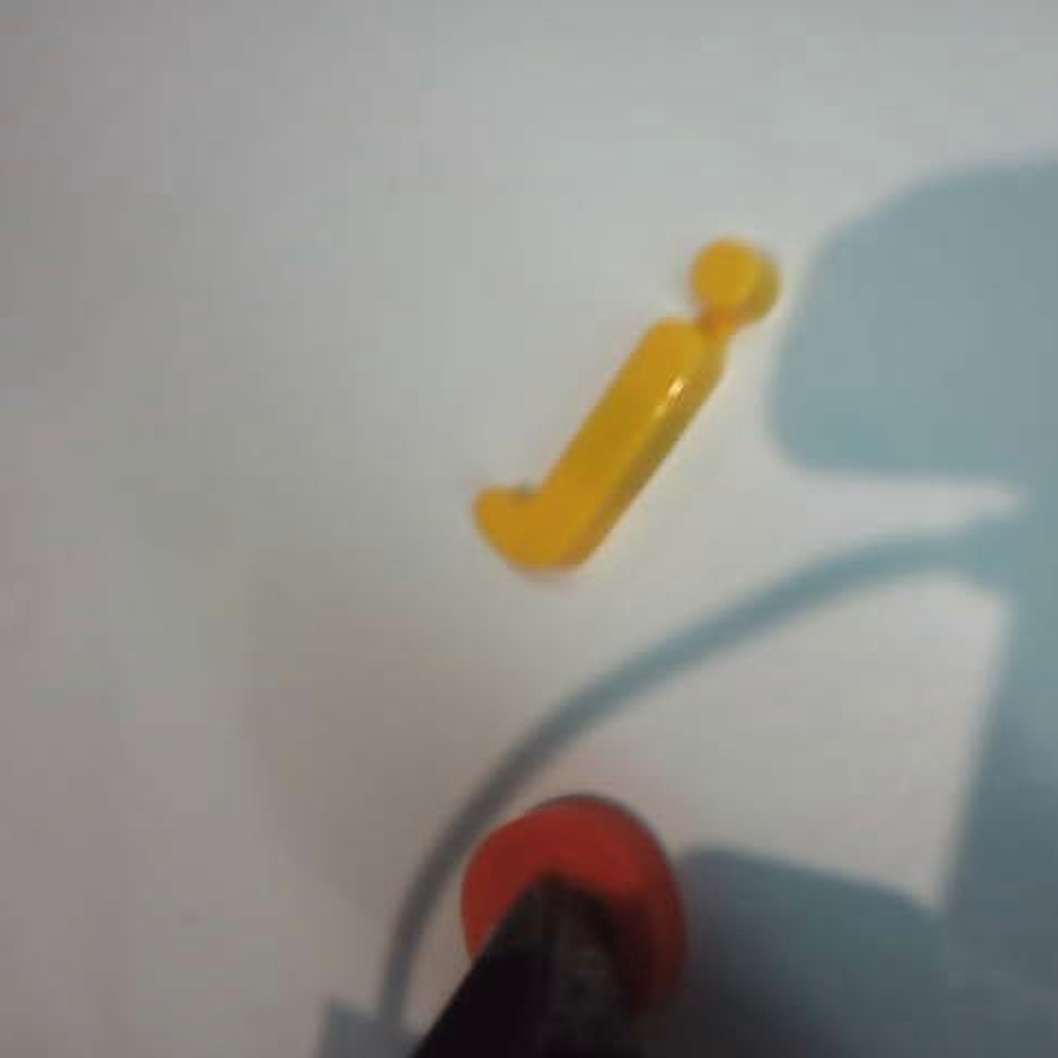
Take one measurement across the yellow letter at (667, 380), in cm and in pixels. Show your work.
Actual size ≈ 4.1 cm
Edge pixels: (504, 559), (775, 263)
Size in the image = √((775 − 504)² + (559 − 263)²) = 401 px
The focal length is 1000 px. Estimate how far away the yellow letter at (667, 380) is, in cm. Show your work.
Depth = focal length × actual size ÷ size in the image = 1000 × 4.1 ÷ 401 = 10.2 cm
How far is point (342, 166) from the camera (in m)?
0.124
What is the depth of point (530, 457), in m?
0.110
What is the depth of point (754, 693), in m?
0.097
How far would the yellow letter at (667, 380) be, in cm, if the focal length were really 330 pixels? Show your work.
Depth = focal length × actual size ÷ size in the image = 330 × 4.1 ÷ 401 = 3.4 cm
